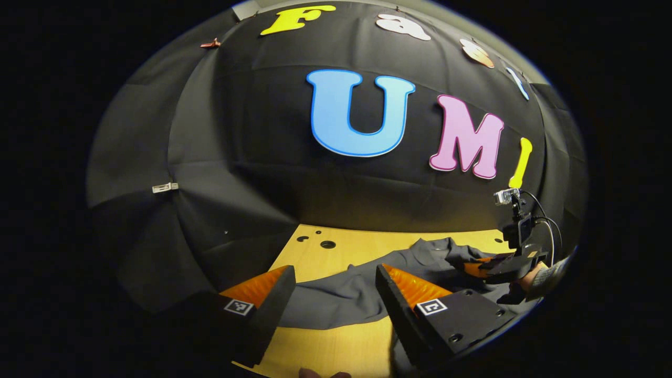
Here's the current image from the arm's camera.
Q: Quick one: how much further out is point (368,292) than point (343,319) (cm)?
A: Approximately 8.1 centimeters
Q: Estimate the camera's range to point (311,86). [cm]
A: Approximately 40.2 centimeters
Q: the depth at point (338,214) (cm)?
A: Approximately 61.2 centimeters
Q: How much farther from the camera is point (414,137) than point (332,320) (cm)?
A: Approximately 22.2 centimeters
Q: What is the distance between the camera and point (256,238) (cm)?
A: Approximately 57.7 centimeters
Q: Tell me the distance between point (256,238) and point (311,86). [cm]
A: Approximately 62.5 centimeters
